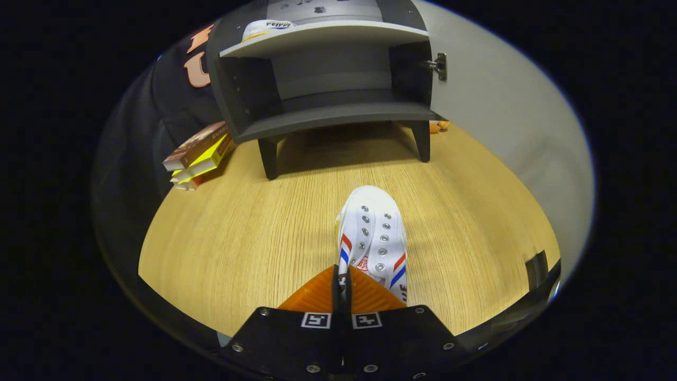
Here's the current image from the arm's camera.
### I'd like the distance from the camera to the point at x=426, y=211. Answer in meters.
0.231 meters

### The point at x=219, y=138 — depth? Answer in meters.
0.381 meters

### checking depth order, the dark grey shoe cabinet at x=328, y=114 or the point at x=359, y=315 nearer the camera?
The point at x=359, y=315

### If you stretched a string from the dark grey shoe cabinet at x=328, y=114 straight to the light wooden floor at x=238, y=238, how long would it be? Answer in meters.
0.262 meters

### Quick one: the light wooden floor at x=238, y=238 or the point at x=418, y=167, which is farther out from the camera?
The point at x=418, y=167

